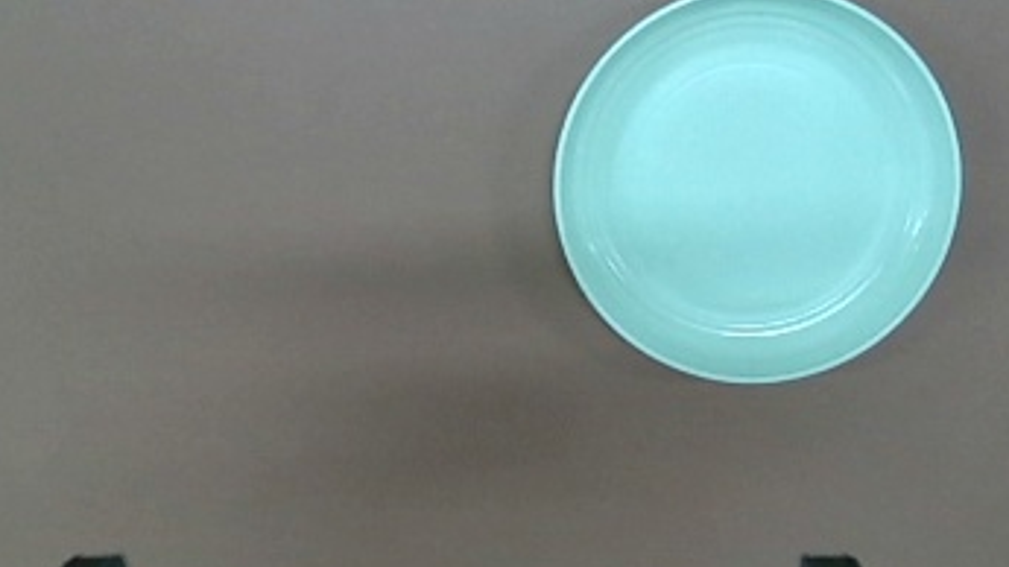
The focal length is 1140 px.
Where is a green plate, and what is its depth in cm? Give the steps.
Pixel: (758, 138)
Opposite edges: (554, 182), (960, 182)
Size in the image = 960 − 554 = 406 px
True size ≈ 19.7 cm
Depth = focal length × true size / size in the image = 1140 × 19.7 / 406 = 55.3 cm
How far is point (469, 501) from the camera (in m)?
0.599
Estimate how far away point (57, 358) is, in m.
0.592
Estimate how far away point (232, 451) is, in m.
0.598
